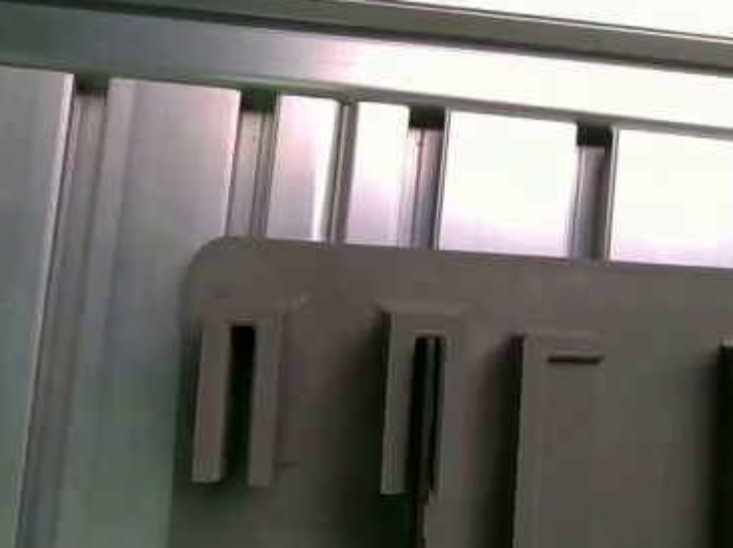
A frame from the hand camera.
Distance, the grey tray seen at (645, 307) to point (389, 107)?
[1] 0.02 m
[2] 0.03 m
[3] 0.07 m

3

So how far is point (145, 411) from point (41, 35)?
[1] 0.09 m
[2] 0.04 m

1

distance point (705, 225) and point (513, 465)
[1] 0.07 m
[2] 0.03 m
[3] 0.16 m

1

